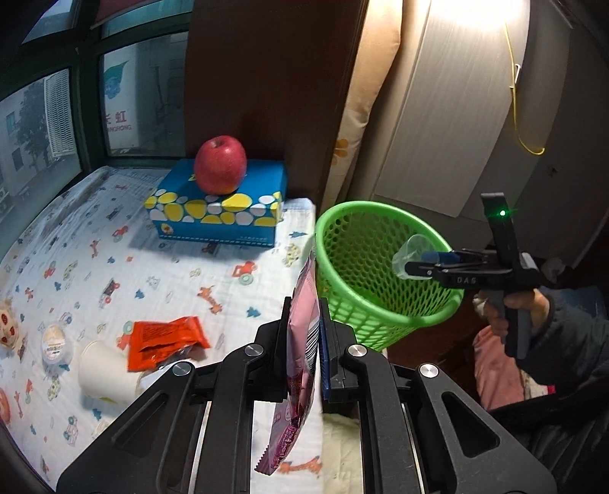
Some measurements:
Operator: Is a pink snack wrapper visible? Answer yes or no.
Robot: Yes
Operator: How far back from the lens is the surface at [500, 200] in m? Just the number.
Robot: 0.177
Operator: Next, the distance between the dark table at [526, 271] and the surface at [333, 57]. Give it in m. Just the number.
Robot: Not found
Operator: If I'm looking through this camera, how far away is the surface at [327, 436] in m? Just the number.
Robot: 0.282
